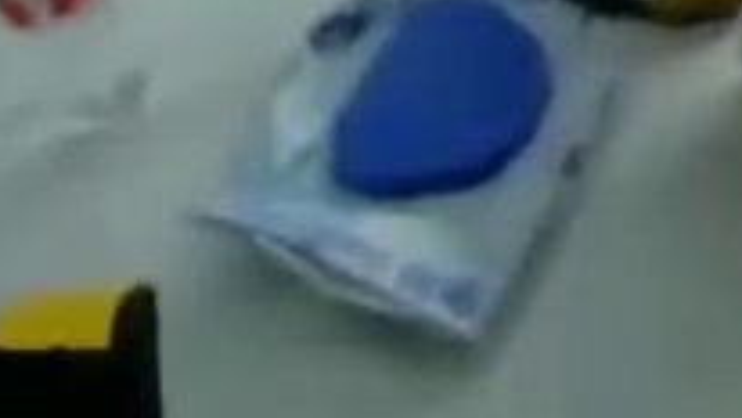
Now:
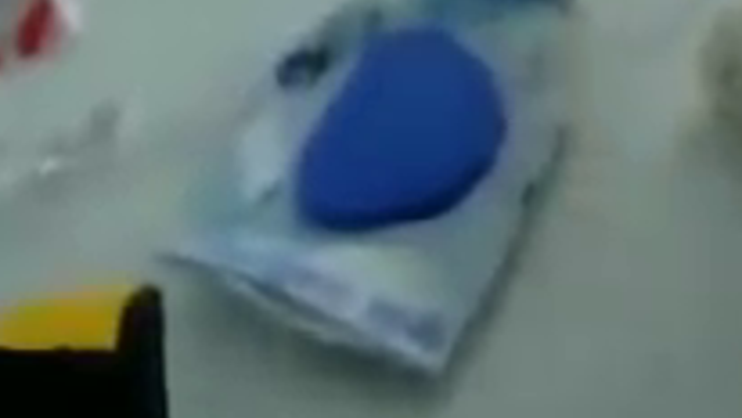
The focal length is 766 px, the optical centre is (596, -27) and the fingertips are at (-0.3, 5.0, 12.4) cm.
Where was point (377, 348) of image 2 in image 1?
[412, 314]
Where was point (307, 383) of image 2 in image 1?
[342, 347]
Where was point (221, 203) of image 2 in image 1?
[255, 167]
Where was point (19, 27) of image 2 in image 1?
out of view
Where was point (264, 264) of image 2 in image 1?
[299, 229]
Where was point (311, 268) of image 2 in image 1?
[346, 234]
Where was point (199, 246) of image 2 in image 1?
[234, 209]
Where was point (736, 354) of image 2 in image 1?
out of view
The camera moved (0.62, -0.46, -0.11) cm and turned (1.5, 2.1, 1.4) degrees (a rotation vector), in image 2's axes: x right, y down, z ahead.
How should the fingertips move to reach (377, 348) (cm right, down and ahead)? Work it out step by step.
Same point in image 1: (412, 314)
Lens distortion: too large to triangulate
Depth ~ 20.7 cm
Right of the camera ~ -6.7 cm
Down from the camera ~ 11.5 cm
Offset = (right, down, depth) - fingertips = (-6.7, 11.5, 20.7) - (-0.3, 5.0, 12.4) = (-6.4, 6.5, 8.3) cm
Is that point where the fingertips would close? no
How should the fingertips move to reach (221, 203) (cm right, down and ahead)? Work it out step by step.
Same point in image 1: (255, 167)
Lens distortion: too large to triangulate
Depth ~ 25.0 cm
Right of the camera ~ -13.9 cm
Down from the camera ~ 8.5 cm
Offset = (right, down, depth) - fingertips = (-13.9, 8.5, 25.0) - (-0.3, 5.0, 12.4) = (-13.6, 3.5, 12.6) cm
Is that point where the fingertips would close? no
